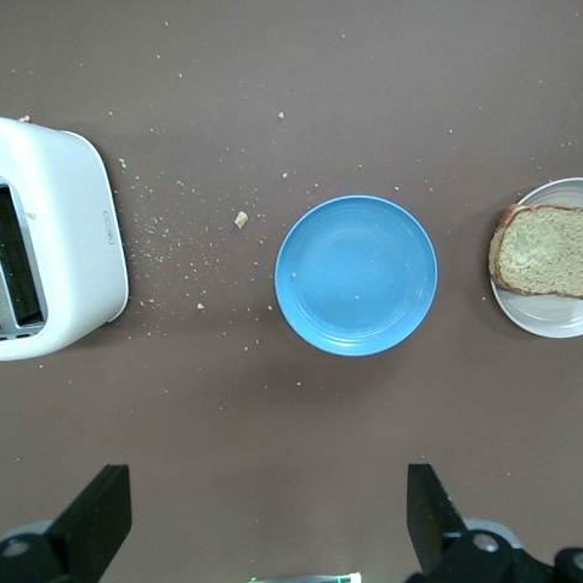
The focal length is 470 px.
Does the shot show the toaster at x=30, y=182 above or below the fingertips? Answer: above
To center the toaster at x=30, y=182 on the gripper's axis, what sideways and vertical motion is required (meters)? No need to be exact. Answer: 0.23m to the left and 0.14m up
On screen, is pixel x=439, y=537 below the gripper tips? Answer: yes
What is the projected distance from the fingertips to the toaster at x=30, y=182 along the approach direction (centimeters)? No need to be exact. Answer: 26cm
